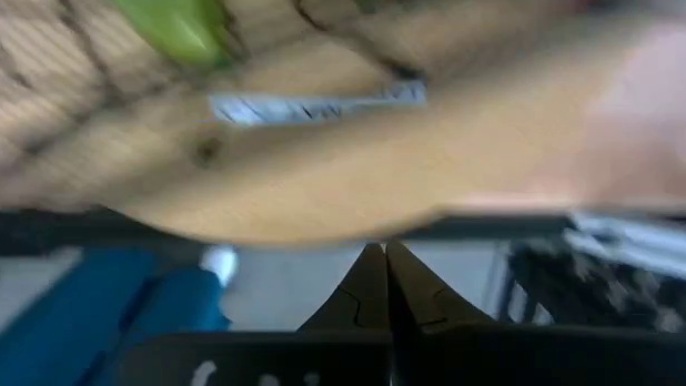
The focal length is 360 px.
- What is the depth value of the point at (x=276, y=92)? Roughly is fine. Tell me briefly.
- That's 0.16 m.
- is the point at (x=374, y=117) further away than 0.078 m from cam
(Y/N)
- Y
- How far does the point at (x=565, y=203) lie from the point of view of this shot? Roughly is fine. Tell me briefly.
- Looks like 0.21 m.
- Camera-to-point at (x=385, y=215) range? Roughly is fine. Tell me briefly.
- Around 0.19 m.
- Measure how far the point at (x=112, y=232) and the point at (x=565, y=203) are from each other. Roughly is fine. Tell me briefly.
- Roughly 0.25 m.
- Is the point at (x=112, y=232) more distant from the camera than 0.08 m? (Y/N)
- Y
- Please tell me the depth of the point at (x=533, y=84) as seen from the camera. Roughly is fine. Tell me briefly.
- Around 0.18 m.
